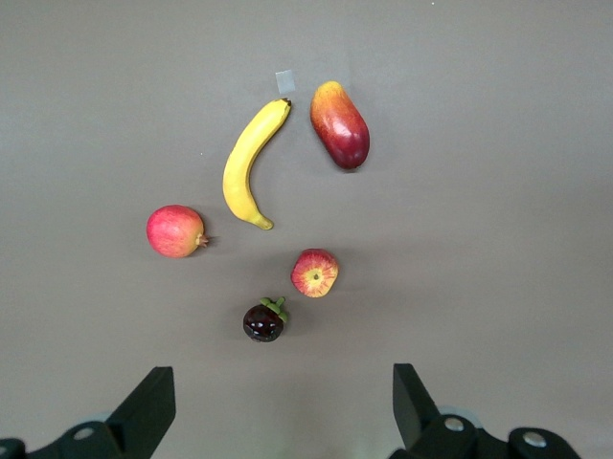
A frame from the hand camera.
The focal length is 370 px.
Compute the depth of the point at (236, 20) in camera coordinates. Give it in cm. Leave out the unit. 51.8
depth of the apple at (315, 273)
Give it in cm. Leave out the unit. 52.4
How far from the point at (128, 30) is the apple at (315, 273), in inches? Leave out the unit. 17.2
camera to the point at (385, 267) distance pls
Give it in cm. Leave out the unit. 58.4
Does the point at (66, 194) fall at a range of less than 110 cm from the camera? Yes.
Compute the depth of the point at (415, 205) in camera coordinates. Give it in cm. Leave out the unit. 56.3
